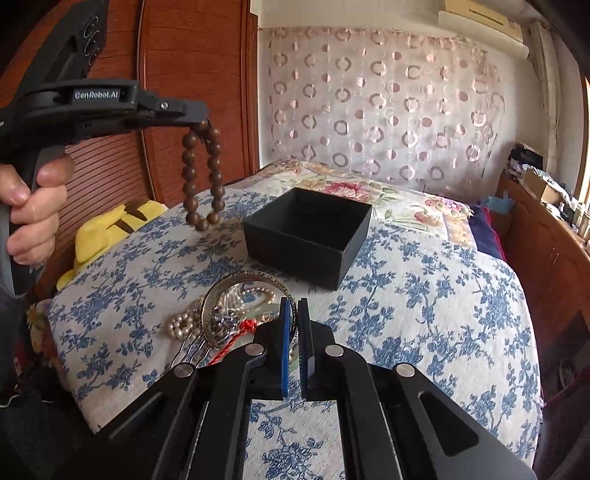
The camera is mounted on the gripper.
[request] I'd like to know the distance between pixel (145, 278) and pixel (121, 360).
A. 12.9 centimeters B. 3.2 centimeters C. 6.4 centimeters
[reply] A.
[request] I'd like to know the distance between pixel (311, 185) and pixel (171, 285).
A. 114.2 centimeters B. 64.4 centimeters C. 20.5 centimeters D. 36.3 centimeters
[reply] A.
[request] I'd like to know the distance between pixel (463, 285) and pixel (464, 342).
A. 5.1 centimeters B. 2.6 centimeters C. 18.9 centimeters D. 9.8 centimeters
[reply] D.
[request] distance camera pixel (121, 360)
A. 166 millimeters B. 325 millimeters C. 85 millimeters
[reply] A.
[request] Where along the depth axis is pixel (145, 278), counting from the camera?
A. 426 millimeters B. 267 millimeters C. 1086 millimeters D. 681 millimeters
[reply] B.
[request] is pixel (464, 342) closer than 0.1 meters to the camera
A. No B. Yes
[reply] A.
